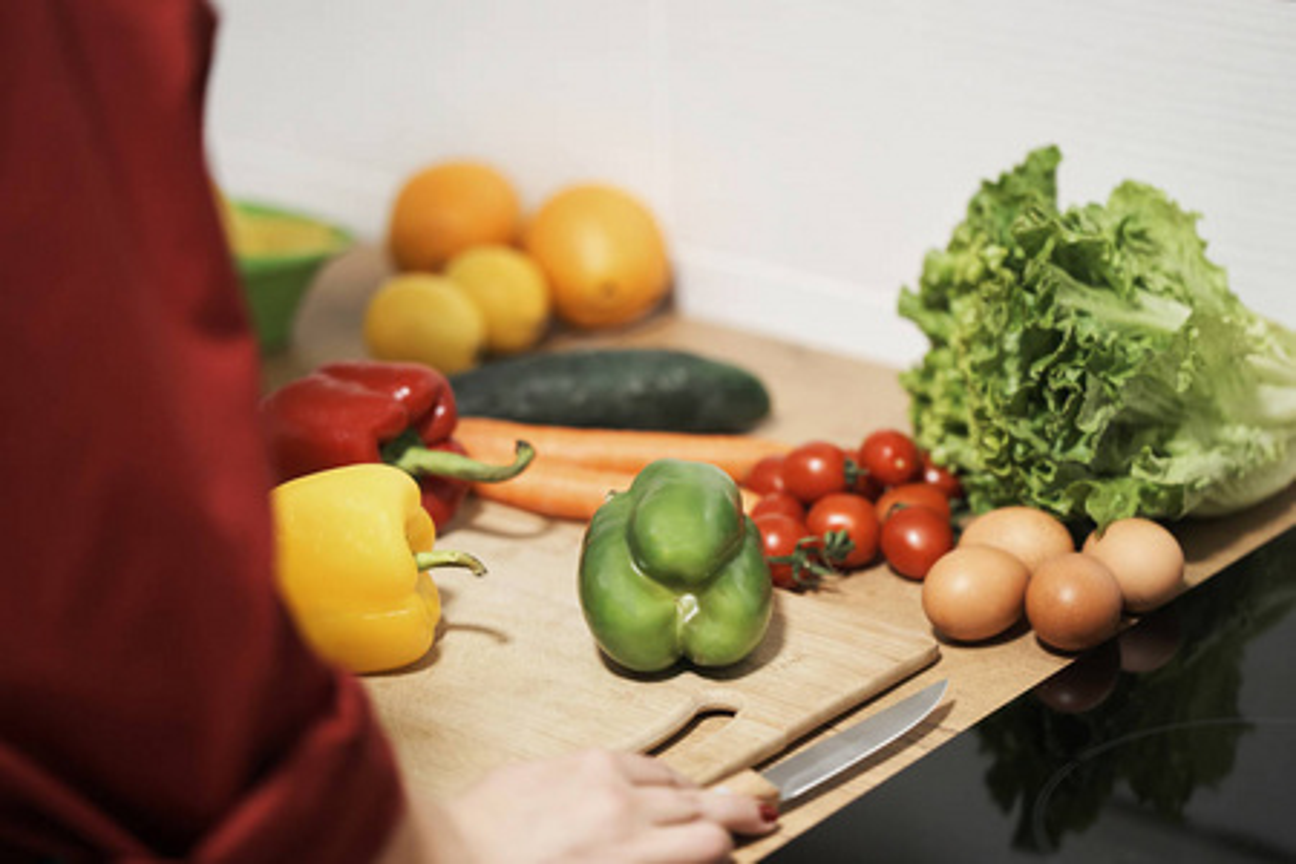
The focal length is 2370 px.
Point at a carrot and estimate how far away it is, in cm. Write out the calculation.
Location: (614, 444)
Edge pixels: (456, 436), (787, 450)
Size in the image = sqrt((787 - 456)**2 + (450 - 436)**2) = 331 px
True size ~ 17.4 cm
Depth = focal length * true size / size in the image = 2370 * 17.4 / 331 = 124.6 cm
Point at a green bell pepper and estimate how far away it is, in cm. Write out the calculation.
Location: (675, 571)
Edge pixels: (669, 459), (678, 658)
Size in the image = sqrt((678 - 669)**2 + (658 - 459)**2) = 199 px
True size ~ 8.5 cm
Depth = focal length * true size / size in the image = 2370 * 8.5 / 199 = 101.2 cm
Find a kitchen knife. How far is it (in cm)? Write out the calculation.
Location: (836, 753)
Edge pixels: (732, 790), (946, 686)
Size in the image = sqrt((946 - 732)**2 + (790 - 686)**2) = 238 px
True size ~ 9.7 cm
Depth = focal length * true size / size in the image = 2370 * 9.7 / 238 = 96.6 cm
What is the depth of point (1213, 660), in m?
1.047
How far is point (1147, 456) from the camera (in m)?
1.088
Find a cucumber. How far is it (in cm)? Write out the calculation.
Location: (614, 390)
Edge pixels: (450, 381), (767, 396)
Size in the image = sqrt((767 - 450)**2 + (396 - 381)**2) = 317 px
True size ~ 17.3 cm
Depth = focal length * true size / size in the image = 2370 * 17.3 / 317 = 129.3 cm
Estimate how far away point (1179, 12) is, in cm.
118.6
